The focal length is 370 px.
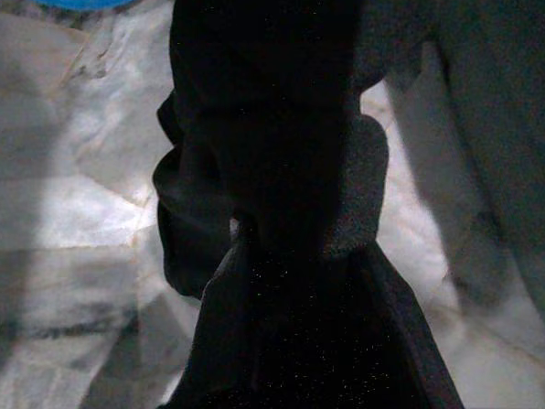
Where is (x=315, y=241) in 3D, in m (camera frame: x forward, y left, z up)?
(0.068, -0.008, -0.007)

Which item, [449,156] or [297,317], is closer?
[297,317]

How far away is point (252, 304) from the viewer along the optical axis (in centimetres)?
6.3

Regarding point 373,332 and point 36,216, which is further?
point 36,216

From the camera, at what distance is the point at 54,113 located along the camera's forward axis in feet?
2.582

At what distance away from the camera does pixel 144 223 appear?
69.9 cm

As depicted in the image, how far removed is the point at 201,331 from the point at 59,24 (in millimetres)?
1062

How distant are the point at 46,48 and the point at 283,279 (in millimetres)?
1017

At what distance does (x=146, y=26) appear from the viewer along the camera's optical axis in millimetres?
876

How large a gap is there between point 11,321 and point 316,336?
0.740 meters

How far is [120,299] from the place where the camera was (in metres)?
0.647

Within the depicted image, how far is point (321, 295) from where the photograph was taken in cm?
7.0

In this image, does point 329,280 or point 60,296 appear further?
point 60,296

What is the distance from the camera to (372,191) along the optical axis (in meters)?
0.069

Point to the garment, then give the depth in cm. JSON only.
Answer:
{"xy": [274, 195], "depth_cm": 6.9}

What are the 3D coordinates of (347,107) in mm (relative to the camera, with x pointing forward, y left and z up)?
(66, -13, 17)

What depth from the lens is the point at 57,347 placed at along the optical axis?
61.4 centimetres

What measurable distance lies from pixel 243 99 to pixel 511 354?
779mm
